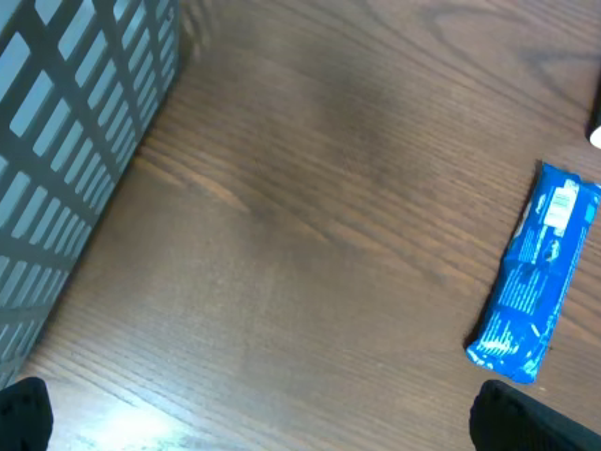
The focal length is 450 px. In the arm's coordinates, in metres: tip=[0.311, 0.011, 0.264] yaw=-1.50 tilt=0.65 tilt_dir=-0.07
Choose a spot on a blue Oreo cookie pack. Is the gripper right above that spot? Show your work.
Blue Oreo cookie pack: at (538, 264)
Where the gripper would land: (222, 350)
Error right in the image ≈ 0.264 m
Error up in the image ≈ 0.072 m
Image right, in the arm's axes = (cos(yaw), sin(yaw)) = (cos(-1.50), sin(-1.50)) = (0.071, -0.997)
Image up, in the arm's axes = (-sin(yaw), cos(yaw)) = (0.997, 0.071)
Move = error right × image right + error up × image up = 0.264 × (0.071, -0.997) + 0.072 × (0.997, 0.071) = (0.091, -0.258) m
New position = tip + move = (0.311, 0.011) + (0.091, -0.258) = (0.402, -0.247) m
Length of the move = √(0.091² + (-0.258)²) = 0.274 m
Lined up (within 0.02 m)? 0.274 ≥ 0.02, so no
